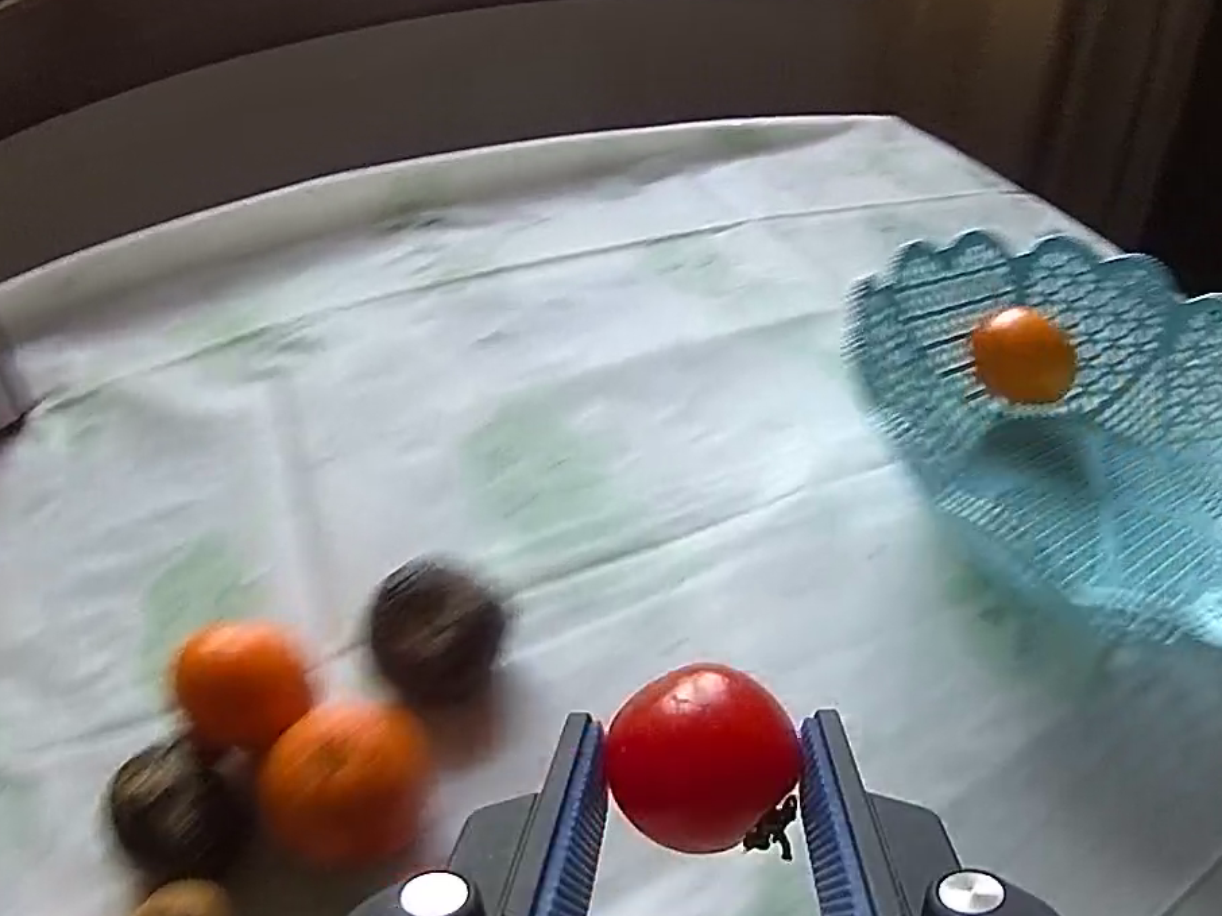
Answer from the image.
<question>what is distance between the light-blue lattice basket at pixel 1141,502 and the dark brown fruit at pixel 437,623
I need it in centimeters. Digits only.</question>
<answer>24.9</answer>
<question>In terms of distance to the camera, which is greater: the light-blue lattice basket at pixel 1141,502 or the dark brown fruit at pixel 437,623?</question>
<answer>light-blue lattice basket</answer>
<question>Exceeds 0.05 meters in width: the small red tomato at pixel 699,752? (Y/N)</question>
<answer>N</answer>
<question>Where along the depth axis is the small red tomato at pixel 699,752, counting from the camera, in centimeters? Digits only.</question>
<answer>11.1</answer>
